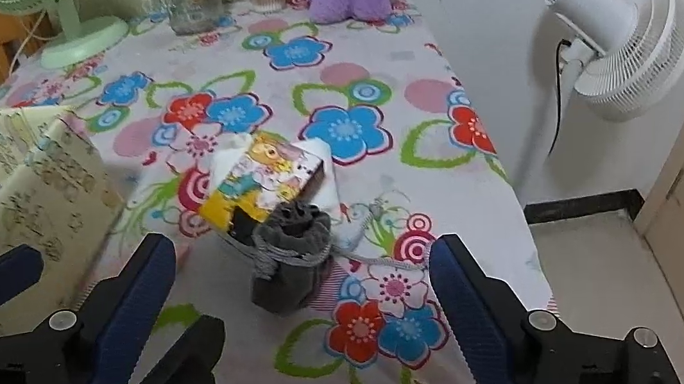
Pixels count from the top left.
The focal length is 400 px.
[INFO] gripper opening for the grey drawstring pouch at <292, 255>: 4.3 cm.
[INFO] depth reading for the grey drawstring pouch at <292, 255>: 19.0 cm.
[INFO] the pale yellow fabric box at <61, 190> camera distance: 21.8 cm.
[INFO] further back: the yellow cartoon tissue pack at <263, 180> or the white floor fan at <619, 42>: The white floor fan.
